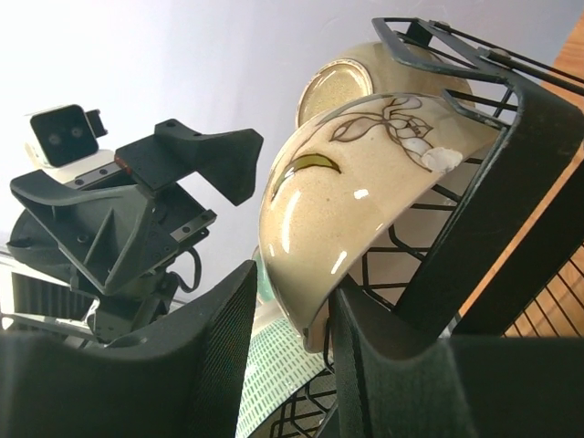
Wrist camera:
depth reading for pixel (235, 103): 0.63 m
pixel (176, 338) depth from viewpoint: 0.07 m
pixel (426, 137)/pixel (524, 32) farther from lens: Pixel (524, 32)
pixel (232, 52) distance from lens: 0.59 m
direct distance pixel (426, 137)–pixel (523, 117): 0.03 m
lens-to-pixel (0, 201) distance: 0.75 m
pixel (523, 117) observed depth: 0.10 m
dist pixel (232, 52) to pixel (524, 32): 0.42 m
